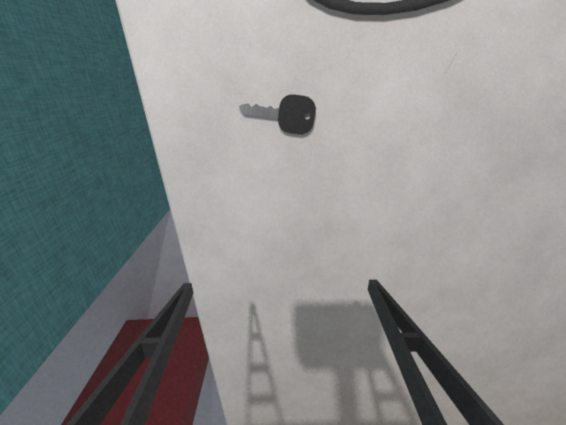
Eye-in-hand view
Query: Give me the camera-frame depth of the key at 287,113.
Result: Approximately 169mm.
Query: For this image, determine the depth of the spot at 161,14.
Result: Approximately 148mm.
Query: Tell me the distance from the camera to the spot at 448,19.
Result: Approximately 151mm.
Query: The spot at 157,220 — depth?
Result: Approximately 933mm.
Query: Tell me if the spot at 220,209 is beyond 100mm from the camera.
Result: Yes.
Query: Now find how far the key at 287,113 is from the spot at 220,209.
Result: Approximately 85mm.
